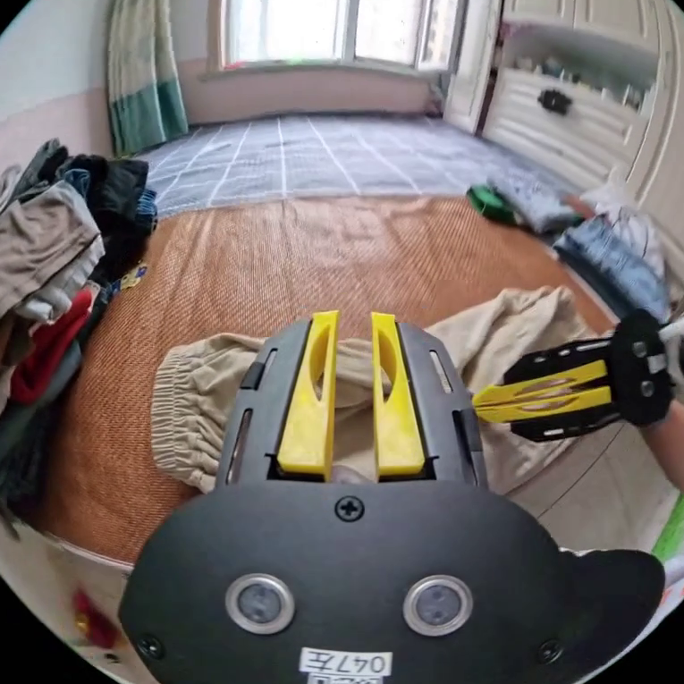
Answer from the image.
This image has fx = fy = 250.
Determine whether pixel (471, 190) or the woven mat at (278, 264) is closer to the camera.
woven mat at (278, 264)

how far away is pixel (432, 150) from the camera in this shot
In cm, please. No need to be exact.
178

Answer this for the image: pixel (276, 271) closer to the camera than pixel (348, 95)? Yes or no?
yes

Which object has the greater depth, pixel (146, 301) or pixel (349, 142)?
pixel (349, 142)

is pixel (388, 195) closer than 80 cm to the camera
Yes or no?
no

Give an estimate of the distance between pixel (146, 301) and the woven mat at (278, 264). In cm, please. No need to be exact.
45

